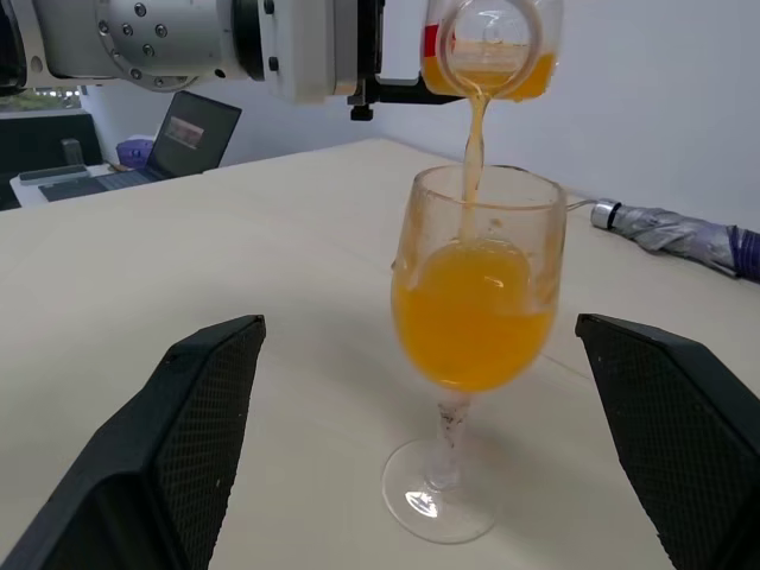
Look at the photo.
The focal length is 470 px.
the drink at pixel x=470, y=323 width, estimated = 57 millimetres
